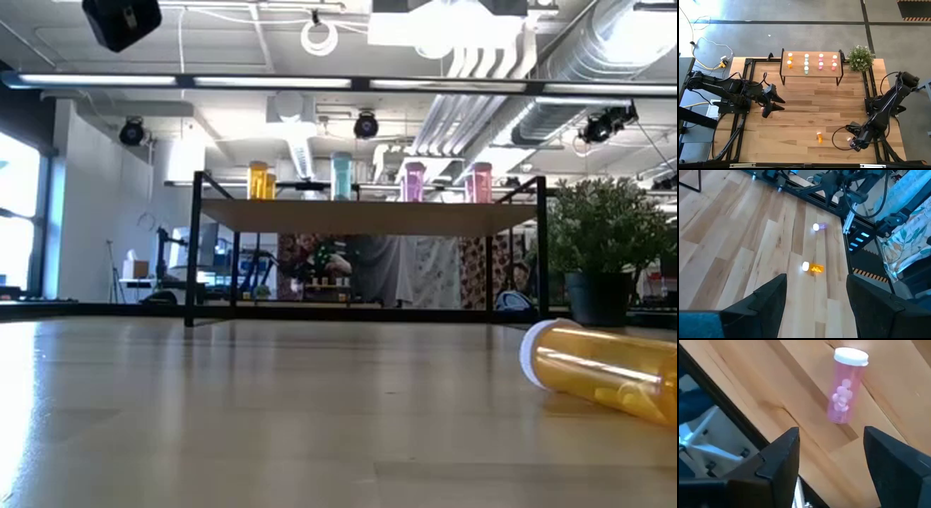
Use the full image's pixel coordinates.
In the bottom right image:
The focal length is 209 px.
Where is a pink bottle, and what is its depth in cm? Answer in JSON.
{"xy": [844, 393], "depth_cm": 19.2}
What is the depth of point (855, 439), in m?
0.221
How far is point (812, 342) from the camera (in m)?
0.189
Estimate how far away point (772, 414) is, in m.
0.235
